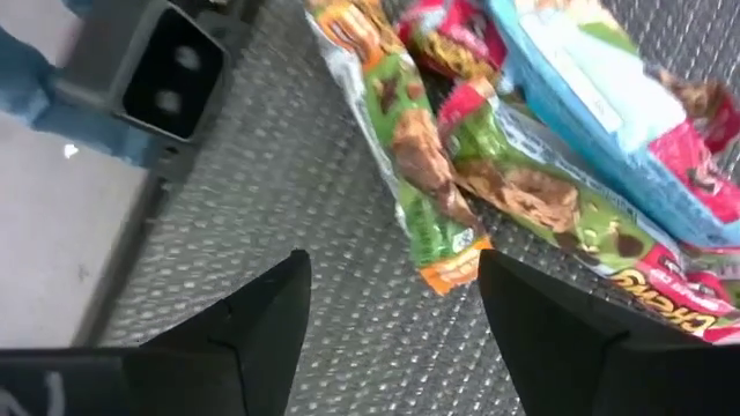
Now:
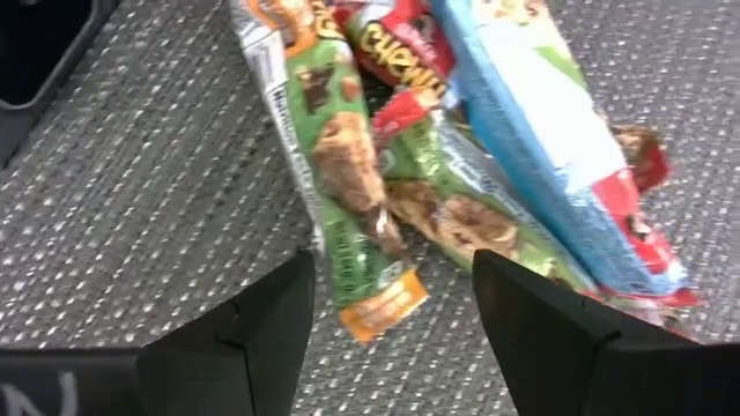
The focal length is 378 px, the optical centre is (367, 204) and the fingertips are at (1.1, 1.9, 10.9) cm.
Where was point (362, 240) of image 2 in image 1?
[434, 211]
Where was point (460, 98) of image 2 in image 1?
[515, 82]
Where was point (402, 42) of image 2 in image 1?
[457, 42]
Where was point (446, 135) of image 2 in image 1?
[505, 116]
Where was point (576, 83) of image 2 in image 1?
[625, 51]
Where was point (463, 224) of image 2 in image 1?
[525, 193]
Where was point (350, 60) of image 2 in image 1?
[413, 67]
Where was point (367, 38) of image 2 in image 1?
[428, 44]
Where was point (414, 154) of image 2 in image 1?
[476, 136]
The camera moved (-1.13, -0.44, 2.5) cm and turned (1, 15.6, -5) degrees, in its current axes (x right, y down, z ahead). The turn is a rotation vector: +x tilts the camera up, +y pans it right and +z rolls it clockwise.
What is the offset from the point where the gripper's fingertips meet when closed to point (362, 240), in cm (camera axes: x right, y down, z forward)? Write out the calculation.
In image 1: (434, 211)
Lens distortion: small
Corrected for the turn = (434, 211) rotated by (-1, -15.6, 5) degrees = (329, 219)
Disparity in x = 329 − 362 = -33 px
Pixels from centre = 329 − 367 = -38 px
Depth = (focal length × move right − pixels from centre × move ahead) / disparity = (378 × (-1.13) − (-38) × 2.5) / (-33) = (-427.14 − (-95)) / (-33) = -332.14 / (-33) = 10.1 cm
Right of the camera = (x − centre x) × depth / focal length = (362 − 367) × 10.1 / 378 = -0.1 cm
Down from the camera = (y − centre y) × depth / focal length = (240 − 204) × 10.1 / 378 = 1.0 cm
From the fingertips = (right, down, depth) − fingertips = (-0.1, 1.0, 10.1) − (1.1, 1.9, 10.9) = (-1.2, -0.9, -0.8) cm
Would closing now pinch that exact spot? maybe
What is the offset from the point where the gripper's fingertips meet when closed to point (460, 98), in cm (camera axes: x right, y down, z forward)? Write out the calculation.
In image 1: (515, 82)
Lens distortion: small
Corrected for the turn = (515, 82) rotated by (-1, -15.6, 5) degrees = (414, 105)
Disparity in x = 414 − 460 = -46 px
Pixels from centre = 414 − 367 = 47 px
Depth = (focal length × move right − pixels from centre × move ahead) / disparity = (378 × (-1.13) − 47 × 2.5) / (-46) = (-427.14 − 117.5) / (-46) = -544.64 / (-46) = 11.8 cm
Right of the camera = (x − centre x) × depth / focal length = (460 − 367) × 11.8 / 378 = 2.9 cm
Down from the camera = (y − centre y) × depth / focal length = (98 − 204) × 11.8 / 378 = -3.3 cm
From the fingertips = (right, down, depth) − fingertips = (2.9, -3.3, 11.8) − (1.1, 1.9, 10.9) = (1.8, -5.2, 0.9) cm
Would closing now pinch that exact spot? no
